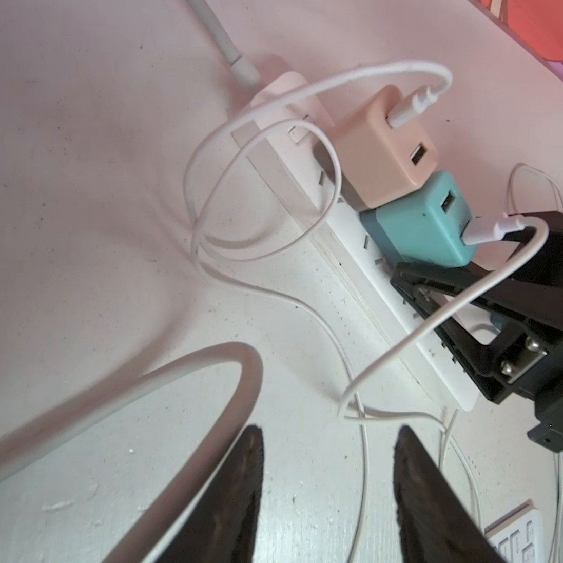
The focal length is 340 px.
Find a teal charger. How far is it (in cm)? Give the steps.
Position in the image: (416, 230)
Edges: (384, 255), (469, 209)
Apparent size = √((469 - 384)² + (255 - 209)²) = 97 px
Real size ≈ 4.8 cm
Distance from the camera = focal length × real size / apparent size = 340 × 4.8 / 97 = 16.8 cm
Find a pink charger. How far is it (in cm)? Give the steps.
Position in the image: (380, 155)
Edges: (363, 104), (400, 197)
Apparent size = √((400 - 363)² + (197 - 104)²) = 100 px
Real size ≈ 4.1 cm
Distance from the camera = focal length × real size / apparent size = 340 × 4.1 / 100 = 13.9 cm
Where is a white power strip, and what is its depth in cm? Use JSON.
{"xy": [363, 268], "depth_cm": 18.7}
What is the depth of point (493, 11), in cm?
38.7
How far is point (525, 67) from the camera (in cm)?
38.3
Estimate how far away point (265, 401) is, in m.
0.17
